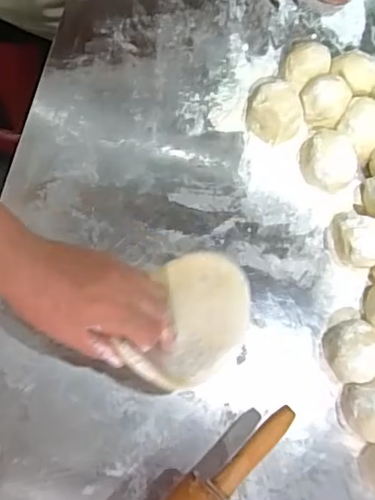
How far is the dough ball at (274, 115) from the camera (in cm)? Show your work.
Edge pixels: (274, 79), (274, 144)
Actual size ≈ 6.9 cm
Size in pixels = 144 − 79 = 65 px
Focal length ≈ 540 px
Depth = focal length × actual size / size in pixels = 540 × 6.9 / 65 = 57.3 cm
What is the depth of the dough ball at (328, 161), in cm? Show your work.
Edge pixels: (328, 129), (328, 192)
Actual size ≈ 6.5 cm
Size in pixels = 192 − 129 = 63 px
Depth = focal length × actual size / size in pixels = 540 × 6.5 / 63 = 55.7 cm
